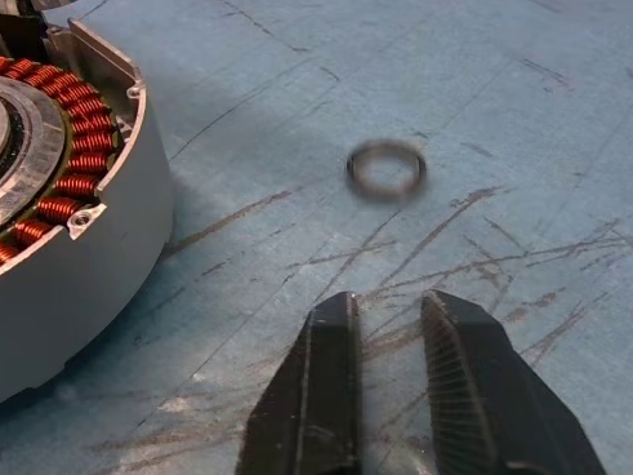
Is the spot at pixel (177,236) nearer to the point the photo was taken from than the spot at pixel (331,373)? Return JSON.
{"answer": false}
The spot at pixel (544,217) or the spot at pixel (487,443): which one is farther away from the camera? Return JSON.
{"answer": "spot at pixel (544,217)"}
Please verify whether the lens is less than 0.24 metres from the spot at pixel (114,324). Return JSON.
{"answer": true}
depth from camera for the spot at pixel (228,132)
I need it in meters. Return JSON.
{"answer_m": 0.144}
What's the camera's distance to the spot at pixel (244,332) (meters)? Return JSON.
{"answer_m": 0.104}
